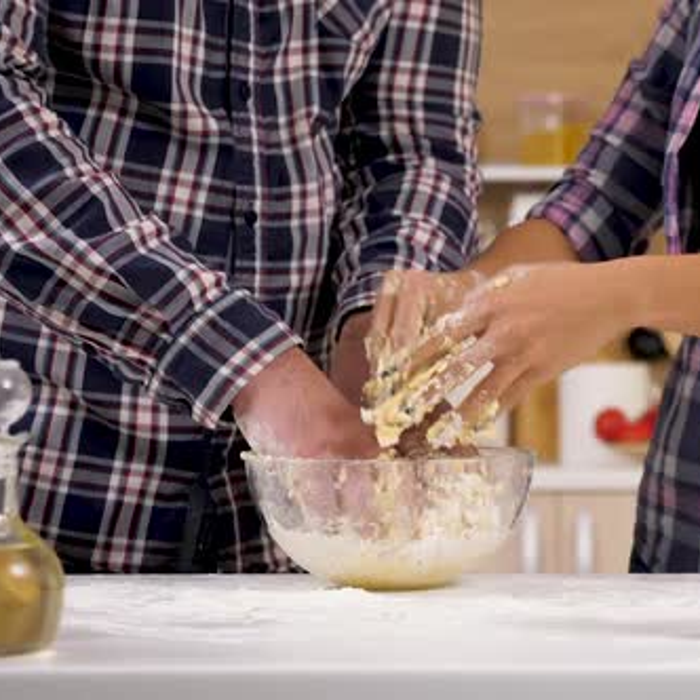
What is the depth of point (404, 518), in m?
2.106
